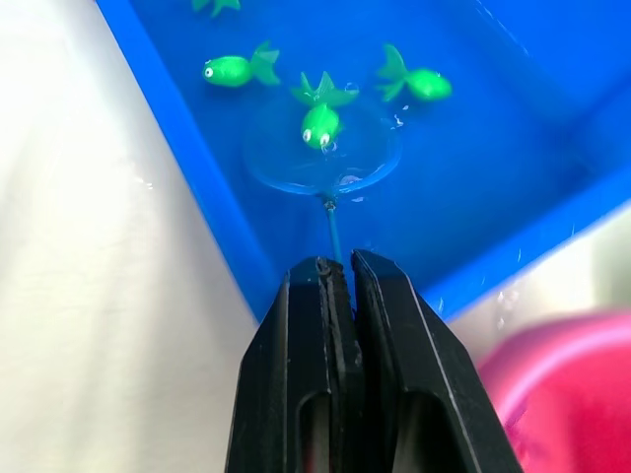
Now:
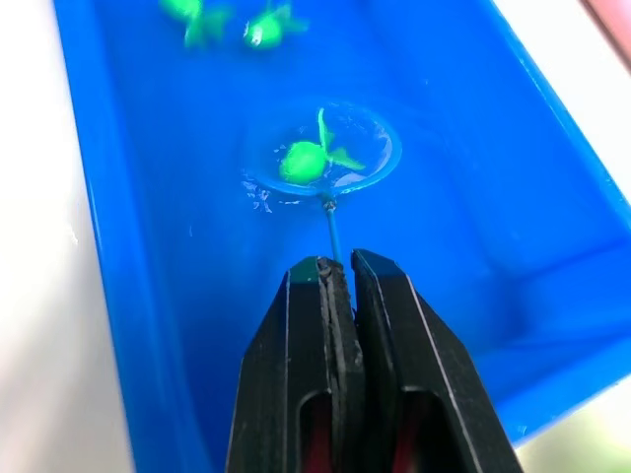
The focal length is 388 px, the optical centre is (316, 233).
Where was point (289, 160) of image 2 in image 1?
moved
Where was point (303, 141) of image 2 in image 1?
moved
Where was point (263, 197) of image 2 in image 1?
moved
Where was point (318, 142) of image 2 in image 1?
moved
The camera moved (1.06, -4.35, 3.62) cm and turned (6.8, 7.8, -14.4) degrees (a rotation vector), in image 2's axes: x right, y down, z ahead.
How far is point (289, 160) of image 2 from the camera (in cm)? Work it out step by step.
In image 1: it moved, so can't triangulate
Depth ≈ 16.4 cm
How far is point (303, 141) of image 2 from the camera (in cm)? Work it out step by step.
In image 1: it moved, so can't triangulate
Depth ≈ 17.1 cm
